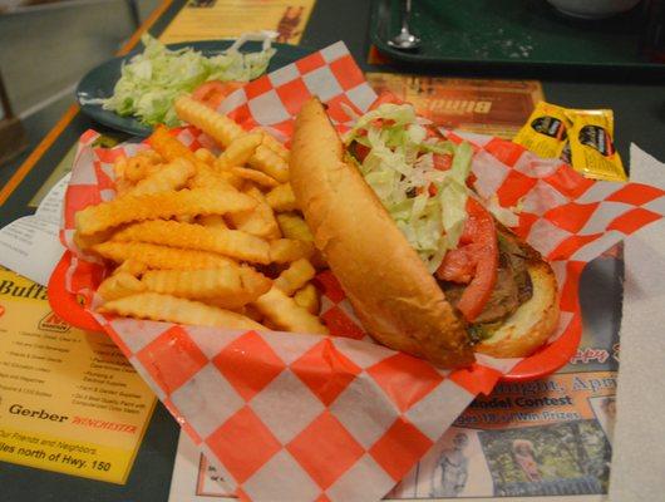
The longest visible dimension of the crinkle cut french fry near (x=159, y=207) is 8 centimetres.
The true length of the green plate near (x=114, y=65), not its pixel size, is 16 centimetres.
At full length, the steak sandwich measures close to 15 centimetres.
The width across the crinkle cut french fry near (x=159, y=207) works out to 1 centimetre.
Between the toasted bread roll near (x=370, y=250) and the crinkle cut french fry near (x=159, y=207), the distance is 10 centimetres.
